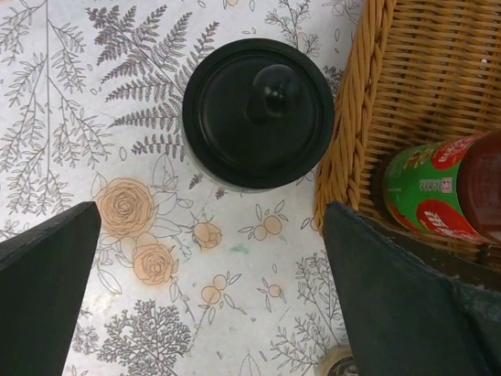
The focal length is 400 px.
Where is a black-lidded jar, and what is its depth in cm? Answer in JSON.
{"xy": [257, 114], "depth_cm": 13.7}
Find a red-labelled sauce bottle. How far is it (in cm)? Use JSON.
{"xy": [496, 188], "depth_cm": 15.7}
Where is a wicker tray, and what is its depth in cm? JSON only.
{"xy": [473, 59], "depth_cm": 27.0}
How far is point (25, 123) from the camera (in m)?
0.262
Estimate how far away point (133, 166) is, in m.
0.263
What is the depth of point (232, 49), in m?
0.157
